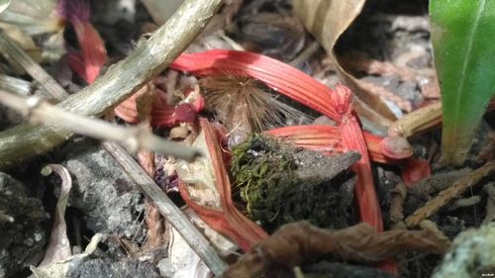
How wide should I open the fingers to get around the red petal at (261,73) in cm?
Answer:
0.4 centimetres
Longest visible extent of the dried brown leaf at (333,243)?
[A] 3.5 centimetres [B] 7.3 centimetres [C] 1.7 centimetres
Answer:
A
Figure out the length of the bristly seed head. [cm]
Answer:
2.1 centimetres
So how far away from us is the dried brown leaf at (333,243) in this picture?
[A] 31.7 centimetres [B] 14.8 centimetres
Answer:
B
